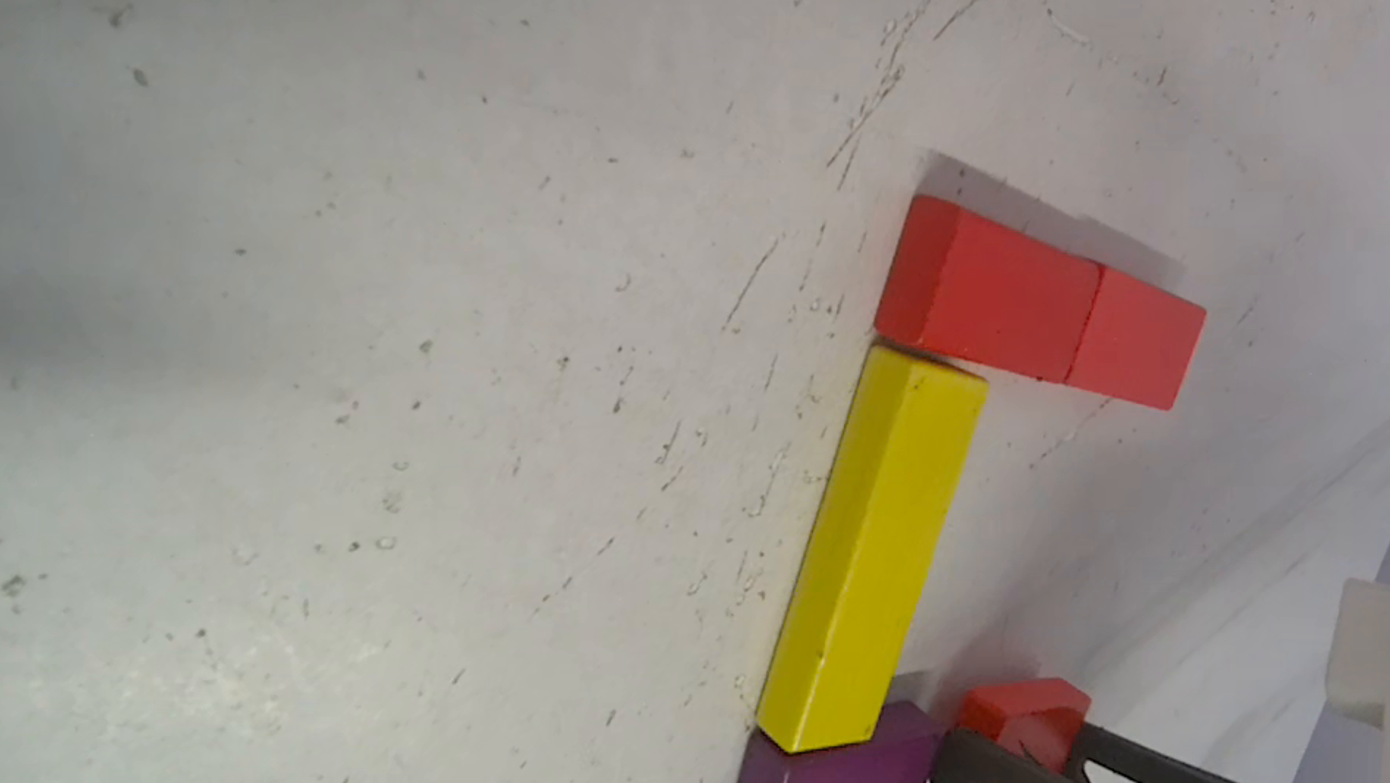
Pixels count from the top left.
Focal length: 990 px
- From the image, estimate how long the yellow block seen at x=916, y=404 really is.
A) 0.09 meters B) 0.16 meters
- A
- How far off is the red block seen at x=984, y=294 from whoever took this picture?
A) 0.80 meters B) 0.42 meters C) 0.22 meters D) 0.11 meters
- C
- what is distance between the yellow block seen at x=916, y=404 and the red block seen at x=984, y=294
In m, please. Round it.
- 0.03 meters
